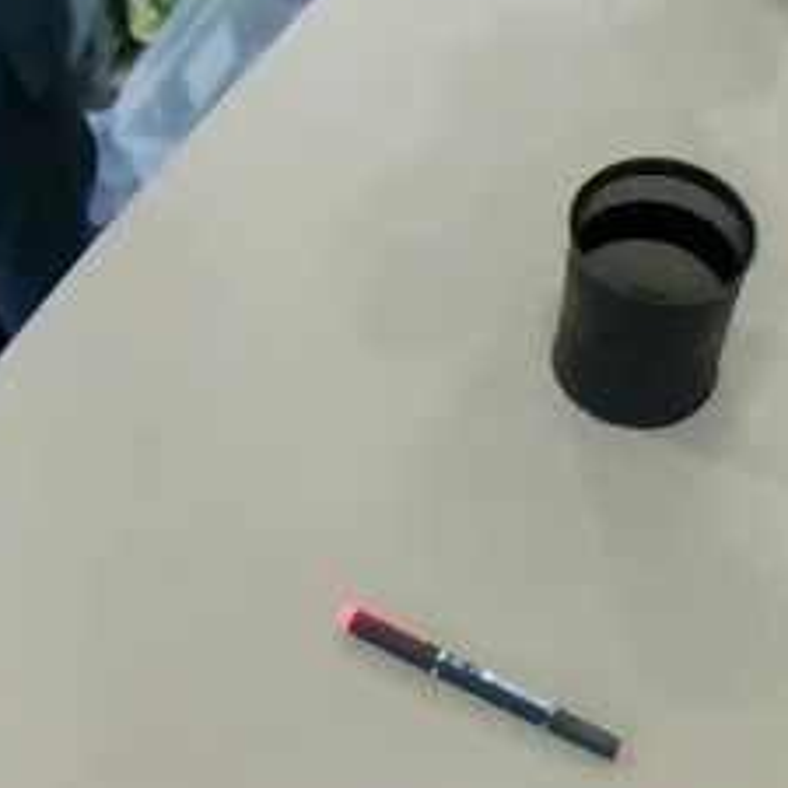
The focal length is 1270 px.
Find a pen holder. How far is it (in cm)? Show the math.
Location: (660, 232)
Edge pixels: (638, 424), (670, 163)
Size in pixels = sqrt((670 - 638)^2 + (424 - 163)^2) = 263 px
Real size: about 12.3 cm
Depth = focal length * real size / size in pixels = 1270 * 12.3 / 263 = 59.4 cm
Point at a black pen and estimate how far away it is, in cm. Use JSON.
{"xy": [355, 618], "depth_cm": 54.8}
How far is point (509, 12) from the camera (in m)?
0.73
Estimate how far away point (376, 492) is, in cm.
58.4
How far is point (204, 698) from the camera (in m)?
0.54
